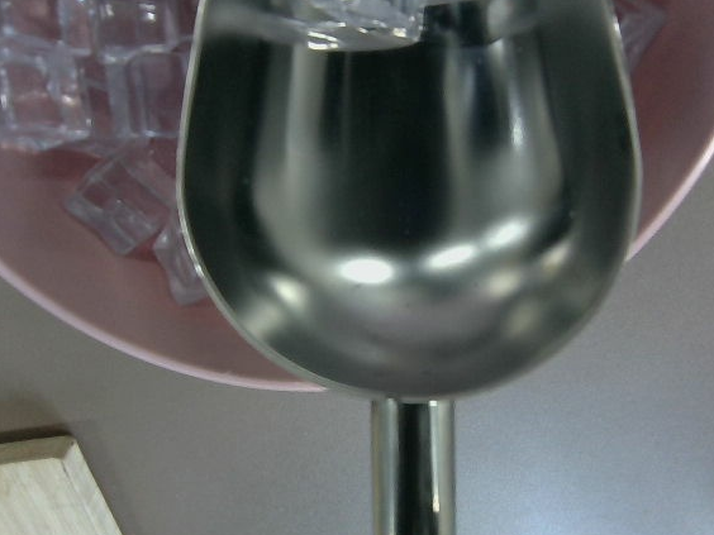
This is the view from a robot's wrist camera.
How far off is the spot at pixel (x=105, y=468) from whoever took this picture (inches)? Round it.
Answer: 12
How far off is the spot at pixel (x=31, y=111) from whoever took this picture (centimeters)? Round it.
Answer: 15
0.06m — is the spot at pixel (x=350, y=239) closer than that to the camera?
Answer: no
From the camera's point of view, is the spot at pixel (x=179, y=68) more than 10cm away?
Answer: yes
